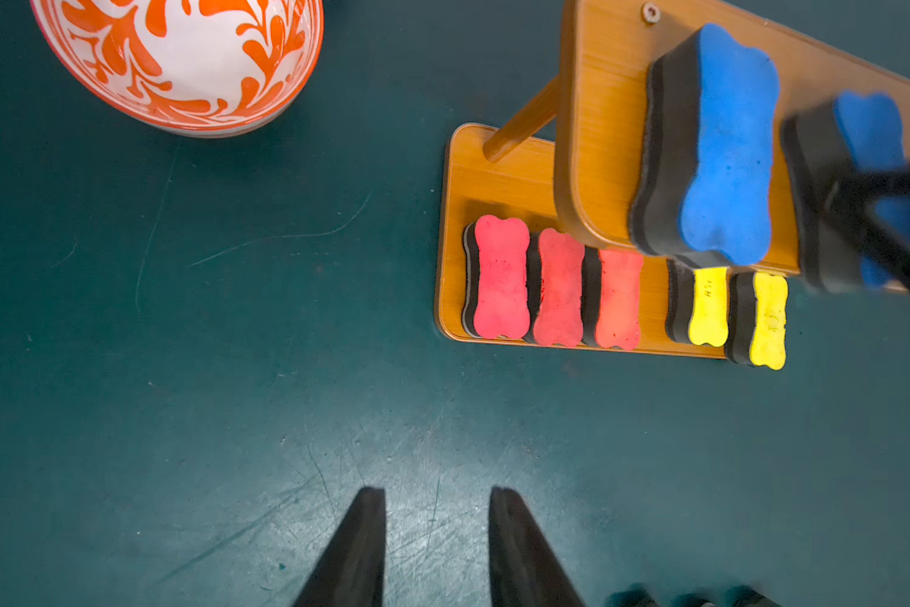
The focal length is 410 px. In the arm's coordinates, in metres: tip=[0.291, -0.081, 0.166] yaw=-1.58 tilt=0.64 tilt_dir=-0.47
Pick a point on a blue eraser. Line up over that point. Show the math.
Blue eraser: at (868, 118)
Going straight down, the gripper lands at: (358, 399)
Error right in the picture ≈ 0.160 m
Error up in the picture ≈ 0.110 m
Picture right, in the arm's axes = (cos(yaw), sin(yaw)) = (cos(-1.58), sin(-1.58)) = (-0.009, -1.000)
Picture up, in the arm's axes = (-sin(yaw), cos(yaw)) = (1.000, -0.009)
Move = error right × picture right + error up × picture up = 0.160 × (-0.009, -1.000) + 0.110 × (1.000, -0.009) = (0.109, -0.161) m
Goal = tip + move = (0.291, -0.081) + (0.109, -0.161) = (0.400, -0.242) m
Length of the move = √(0.109² + (-0.161)²) = 0.194 m
Lined up before the move (within 0.02 m)? 0.194 ≥ 0.02, so no
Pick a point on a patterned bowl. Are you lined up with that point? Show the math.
Patterned bowl: at (182, 23)
Going straight down, the gripper lands at: (358, 399)
Error right in the picture ≈ -0.097 m
Error up in the picture ≈ 0.189 m
Picture right, in the arm's axes = (cos(yaw), sin(yaw)) = (cos(-1.58), sin(-1.58)) = (-0.009, -1.000)
Picture up, in the arm's axes = (-sin(yaw), cos(yaw)) = (1.000, -0.009)
Move = error right × picture right + error up × picture up = -0.097 × (-0.009, -1.000) + 0.189 × (1.000, -0.009) = (0.190, 0.095) m
Goal = tip + move = (0.291, -0.081) + (0.190, 0.095) = (0.481, 0.014) m
Length of the move = √(0.190² + 0.095²) = 0.212 m
Lined up (within 0.02 m)? 0.212 ≥ 0.02, so no
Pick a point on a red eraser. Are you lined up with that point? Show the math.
Red eraser: at (495, 317)
Going straight down, the gripper lands at: (358, 399)
Error right in the picture ≈ 0.077 m
Error up in the picture ≈ 0.046 m
Picture right, in the arm's axes = (cos(yaw), sin(yaw)) = (cos(-1.58), sin(-1.58)) = (-0.009, -1.000)
Picture up, in the arm's axes = (-sin(yaw), cos(yaw)) = (1.000, -0.009)
Move = error right × picture right + error up × picture up = 0.077 × (-0.009, -1.000) + 0.046 × (1.000, -0.009) = (0.045, -0.077) m
Goal = tip + move = (0.291, -0.081) + (0.045, -0.077) = (0.336, -0.158) m
Length of the move = √(0.045² + (-0.077)²) = 0.089 m
Lined up (within 0.02 m)? 0.089 ≥ 0.02, so no
